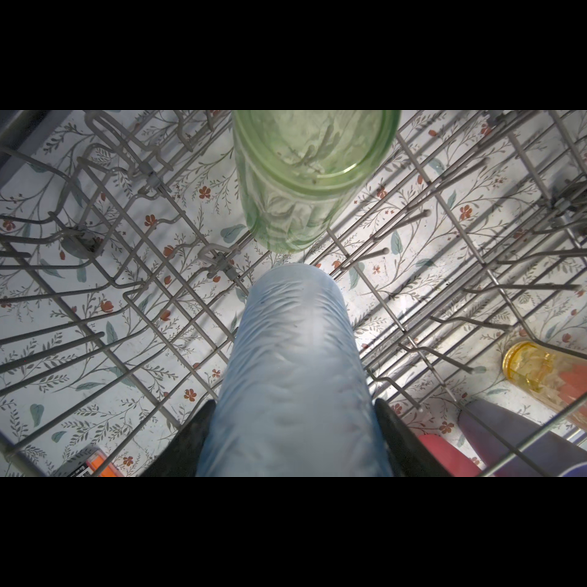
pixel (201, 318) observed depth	0.265 m
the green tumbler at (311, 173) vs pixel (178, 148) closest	the green tumbler at (311, 173)
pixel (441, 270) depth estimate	0.260 m
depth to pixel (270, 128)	0.070 m
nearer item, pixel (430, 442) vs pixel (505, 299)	pixel (505, 299)
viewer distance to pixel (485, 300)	0.264 m
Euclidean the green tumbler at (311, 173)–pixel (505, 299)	0.279 m
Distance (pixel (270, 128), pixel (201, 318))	0.239 m
